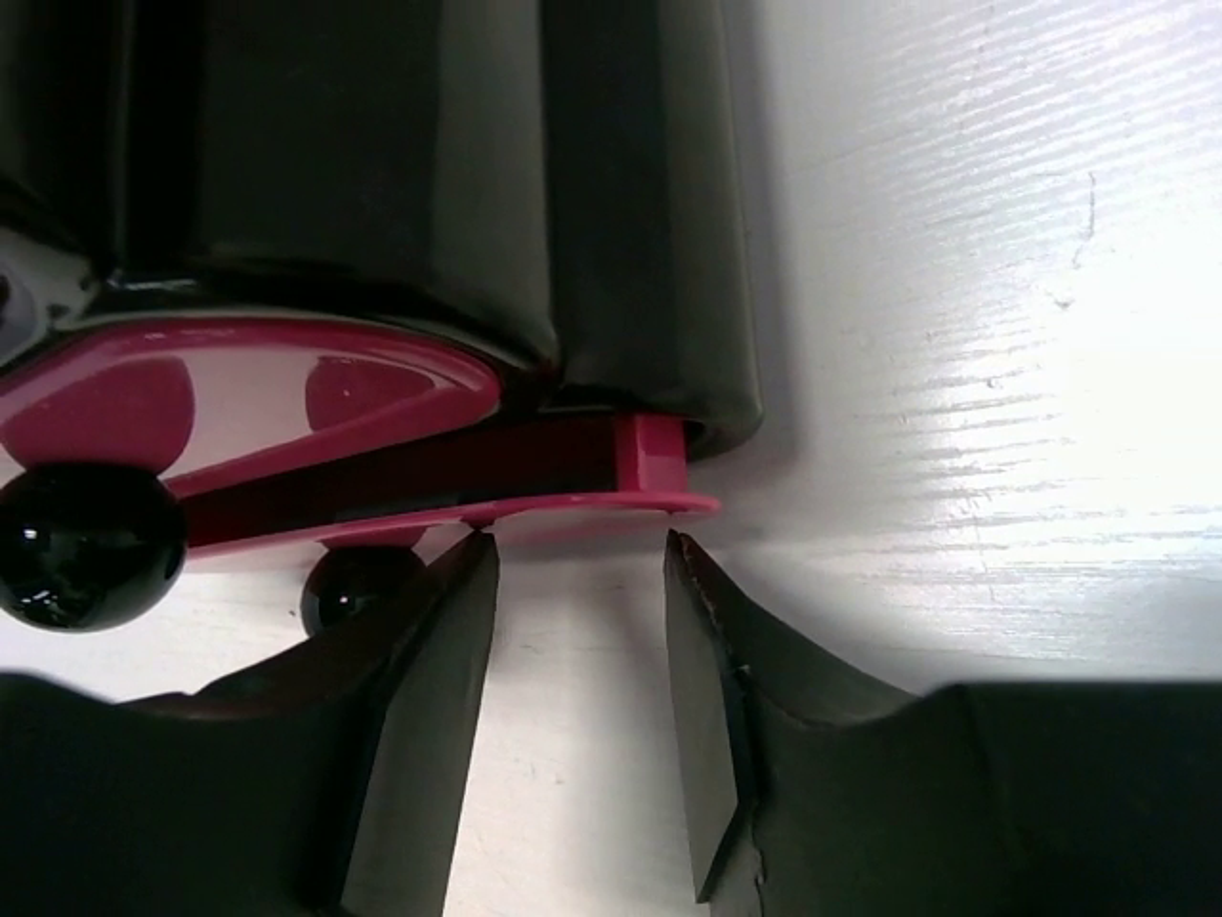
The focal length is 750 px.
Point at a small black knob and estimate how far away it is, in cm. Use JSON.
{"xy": [90, 533], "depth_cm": 12.2}
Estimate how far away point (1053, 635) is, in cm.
12.3
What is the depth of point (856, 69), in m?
0.155
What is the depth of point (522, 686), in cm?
19.0
